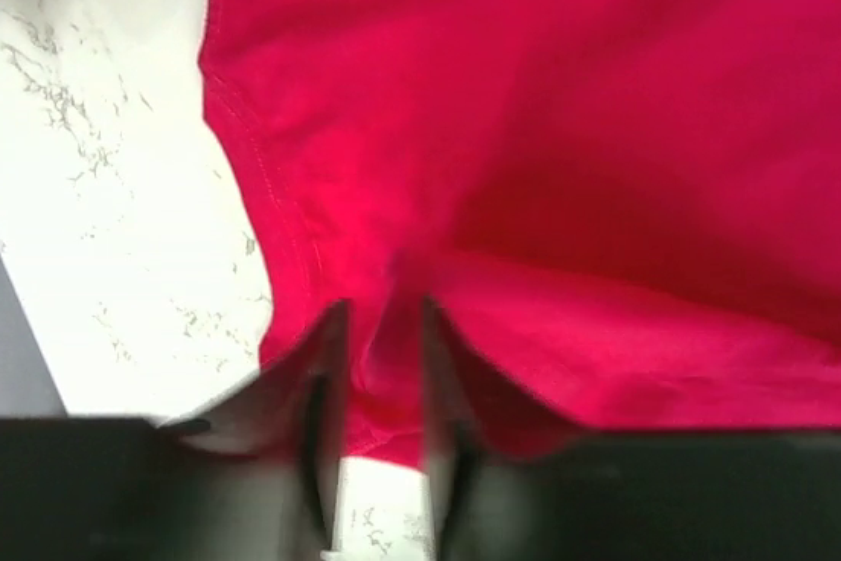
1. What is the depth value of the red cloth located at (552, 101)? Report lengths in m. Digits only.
0.195
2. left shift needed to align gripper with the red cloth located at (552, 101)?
no
